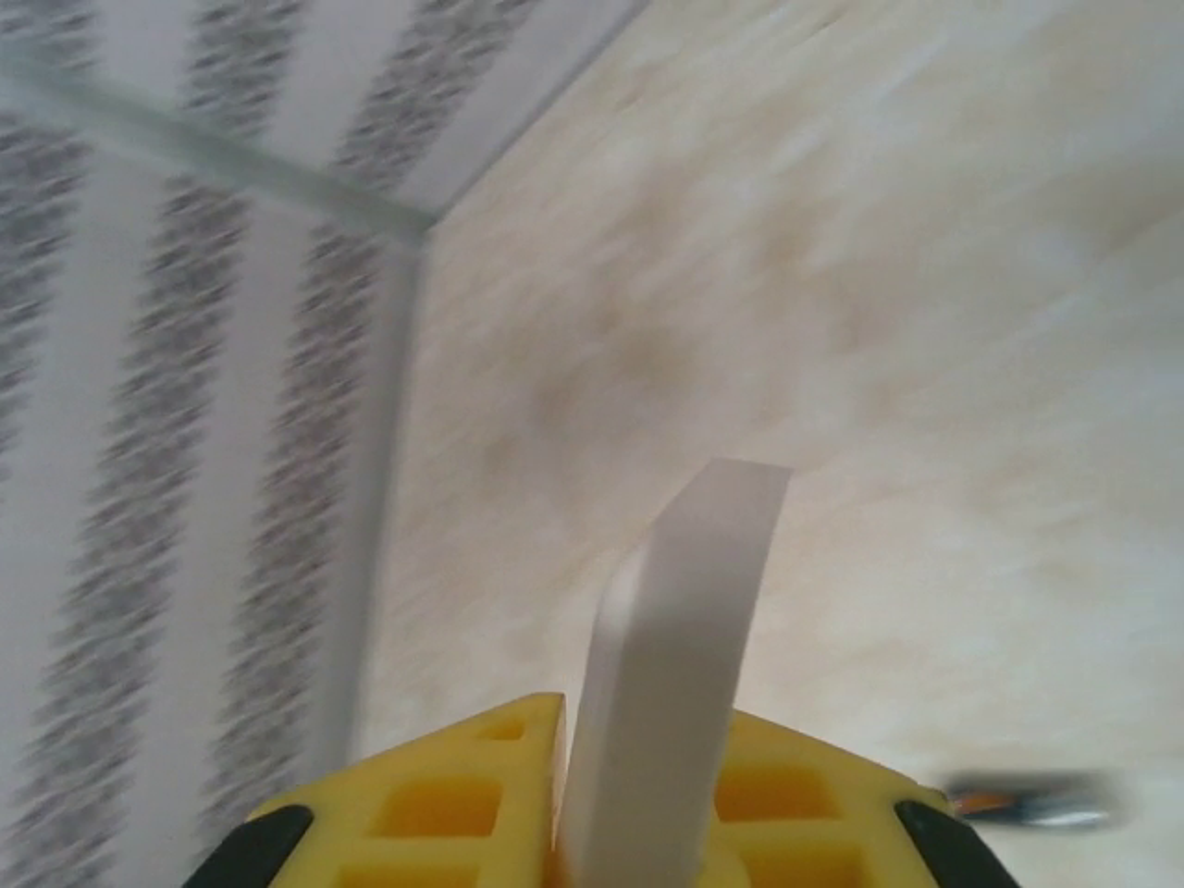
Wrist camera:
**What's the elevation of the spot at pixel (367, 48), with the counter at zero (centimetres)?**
12.2 cm.

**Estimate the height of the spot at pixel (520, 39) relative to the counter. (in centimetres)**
3.1 cm.

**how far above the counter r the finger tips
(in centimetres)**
15.5 cm.

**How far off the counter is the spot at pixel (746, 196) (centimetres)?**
0.0 cm.

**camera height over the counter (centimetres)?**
21.1 cm.

